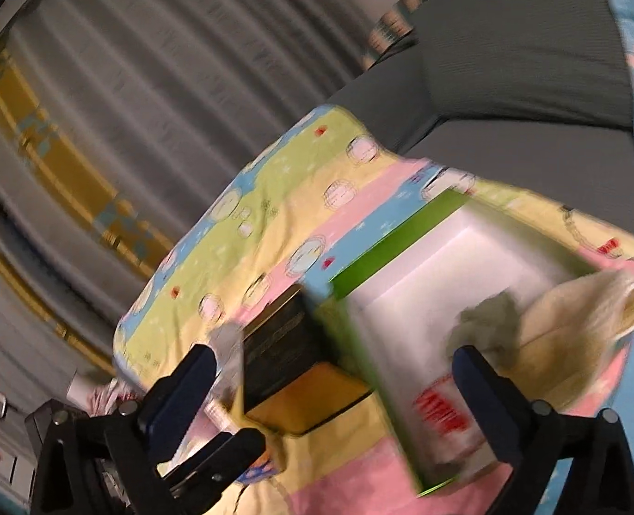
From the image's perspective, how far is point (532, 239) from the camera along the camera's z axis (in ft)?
0.684

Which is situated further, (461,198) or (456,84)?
(456,84)

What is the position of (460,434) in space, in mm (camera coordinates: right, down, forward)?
(95, 119, 145)

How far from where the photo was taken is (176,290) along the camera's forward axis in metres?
0.684

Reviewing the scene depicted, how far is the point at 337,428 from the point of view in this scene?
10.93 inches

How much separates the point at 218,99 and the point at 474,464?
120.6cm

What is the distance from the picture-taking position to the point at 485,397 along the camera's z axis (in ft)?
0.249

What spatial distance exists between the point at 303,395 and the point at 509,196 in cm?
37.1

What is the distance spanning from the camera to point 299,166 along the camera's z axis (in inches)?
25.66

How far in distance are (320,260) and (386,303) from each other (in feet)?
0.680

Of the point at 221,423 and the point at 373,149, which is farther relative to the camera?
the point at 373,149

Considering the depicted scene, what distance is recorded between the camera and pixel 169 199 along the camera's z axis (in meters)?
0.988

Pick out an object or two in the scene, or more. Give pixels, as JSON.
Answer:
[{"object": "crumpled sage-green cloth", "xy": [488, 322]}]

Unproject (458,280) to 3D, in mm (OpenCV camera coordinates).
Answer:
(165, 27, 302)

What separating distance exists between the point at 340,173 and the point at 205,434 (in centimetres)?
60.1

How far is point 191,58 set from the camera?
32.97 inches

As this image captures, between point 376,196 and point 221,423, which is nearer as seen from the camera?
point 221,423

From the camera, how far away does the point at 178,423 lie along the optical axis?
0.078 m
